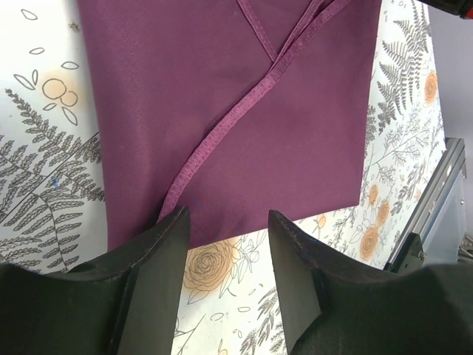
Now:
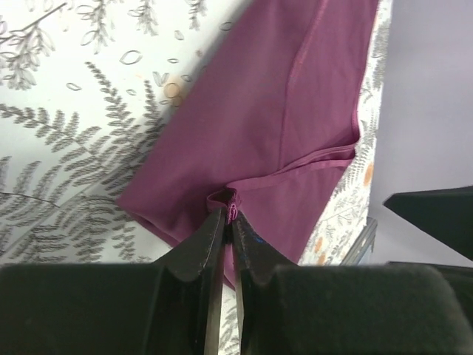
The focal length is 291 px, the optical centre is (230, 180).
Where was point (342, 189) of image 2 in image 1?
[391, 119]
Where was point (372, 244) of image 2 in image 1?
[463, 168]
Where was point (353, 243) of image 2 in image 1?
[431, 176]
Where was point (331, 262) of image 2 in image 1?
[401, 207]
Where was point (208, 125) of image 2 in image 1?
[120, 113]
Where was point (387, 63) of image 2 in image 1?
out of view
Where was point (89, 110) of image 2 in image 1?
out of view
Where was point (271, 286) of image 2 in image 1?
on the gripper
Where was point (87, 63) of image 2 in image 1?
out of view
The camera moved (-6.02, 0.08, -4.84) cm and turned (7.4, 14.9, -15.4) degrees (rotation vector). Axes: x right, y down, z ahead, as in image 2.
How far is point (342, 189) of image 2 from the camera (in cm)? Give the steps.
Match in image 1: (391, 119)
Lens distortion: small
Without the rotation = (391, 119) rotated by (-7.4, -14.9, 15.4) degrees = (307, 192)
Shift in x = 307 − 342 = -35 px
Pixels from centre = 307 − 230 = 77 px
Depth = (focal length × move right − pixels from centre × move ahead) ÷ shift = (291 × (-6.02) − 77 × (-4.84)) ÷ (-35) = (-1751.82 − (-372.68)) ÷ (-35) = -1379.14 ÷ (-35) = 39.4 cm
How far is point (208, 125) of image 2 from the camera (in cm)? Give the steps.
Match in image 1: (120, 113)
Lens distortion: small
Without the rotation = (120, 113) rotated by (-7.4, -14.9, 15.4) degrees = (48, 105)
Shift in x = 48 − 208 = -160 px
Pixels from centre = 48 − 230 = -182 px
Depth = (focal length × move right − pixels from centre × move ahead) ÷ shift = (291 × (-6.02) − (-182) × (-4.84)) ÷ (-160) = (-1751.82 − 880.88) ÷ (-160) = -2632.7 ÷ (-160) = 16.5 cm
